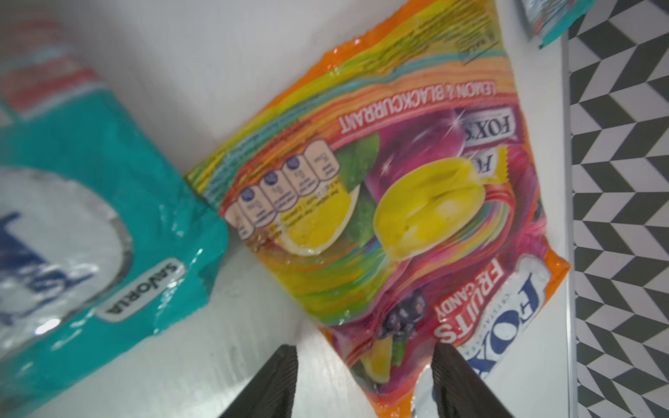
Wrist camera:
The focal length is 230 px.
Along the camera's viewing axis, the orange candy bag located at (x=397, y=202) is 9.0 centimeters out.
Measured in 3D, the distance from the orange candy bag located at (x=397, y=202) to pixel (x=618, y=18) is 18.6 centimeters.
Going straight from pixel (x=135, y=228) to pixel (x=258, y=85) covers 5.7 centimeters.
The distance from pixel (x=238, y=49) to the bench located at (x=253, y=72) is 0.7 centimeters.
From the viewpoint, pixel (x=618, y=18) is farther than the bench located at (x=253, y=72) by approximately 5.9 centimeters.
The real-world distance between pixel (x=228, y=292) and pixel (x=397, y=263) is approximately 6.5 centimeters.
Judging by eye, pixel (x=135, y=228) is 6.5 centimeters from the camera.
Looking through the camera, pixel (x=238, y=49) is about 7.9 centimeters away.
